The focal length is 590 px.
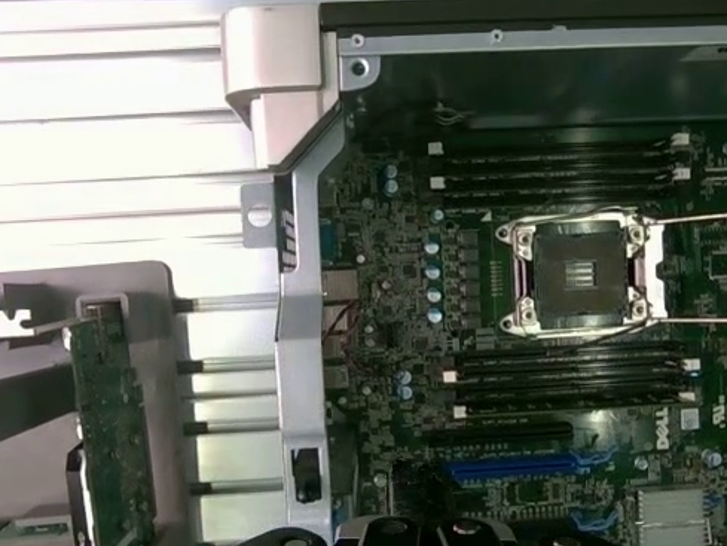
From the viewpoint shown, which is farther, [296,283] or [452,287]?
[452,287]

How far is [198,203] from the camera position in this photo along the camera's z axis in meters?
0.381

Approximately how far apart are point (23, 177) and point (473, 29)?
31.2 cm

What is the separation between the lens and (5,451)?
0.375 meters

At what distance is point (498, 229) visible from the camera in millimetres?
358

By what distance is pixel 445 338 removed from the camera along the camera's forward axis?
358mm

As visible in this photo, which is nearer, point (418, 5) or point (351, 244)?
point (418, 5)

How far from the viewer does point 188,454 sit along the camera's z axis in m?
0.377

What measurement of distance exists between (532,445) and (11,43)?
417mm

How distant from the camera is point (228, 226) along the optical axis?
0.380m

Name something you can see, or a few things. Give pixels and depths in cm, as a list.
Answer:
- empty processor socket (579,275): 35.5 cm
- gpu (112,445): 31.8 cm

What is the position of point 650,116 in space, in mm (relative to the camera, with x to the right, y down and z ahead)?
(171, -93, 344)

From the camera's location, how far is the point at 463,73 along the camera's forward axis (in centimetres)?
24.2

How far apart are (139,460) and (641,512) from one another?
309 mm

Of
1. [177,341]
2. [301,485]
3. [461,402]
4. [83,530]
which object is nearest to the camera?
[301,485]

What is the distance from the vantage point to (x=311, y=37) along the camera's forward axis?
0.212 m

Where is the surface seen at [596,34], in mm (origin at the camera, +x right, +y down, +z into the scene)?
(85, -87, 213)

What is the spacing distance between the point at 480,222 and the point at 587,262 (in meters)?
0.071
